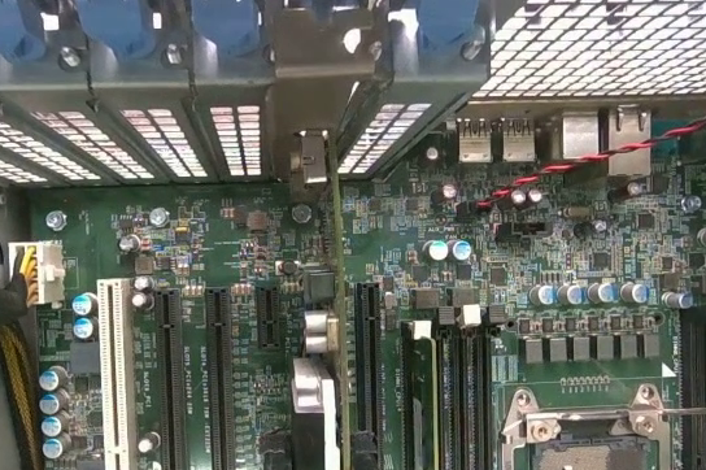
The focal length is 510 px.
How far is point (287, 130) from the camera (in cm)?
13.6
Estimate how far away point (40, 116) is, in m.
0.12
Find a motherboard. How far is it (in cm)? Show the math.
Location: (514, 329)
Endpoints: (38, 321), (680, 354)
Span in pixels = √((680 - 38)² + (354 - 321)²) = 643 px
Actual span ≈ 27.4 cm
Distance = focal length · actual span / span in pixels = 510 · 27.4 / 643 = 21.7 cm
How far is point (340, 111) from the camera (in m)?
0.12
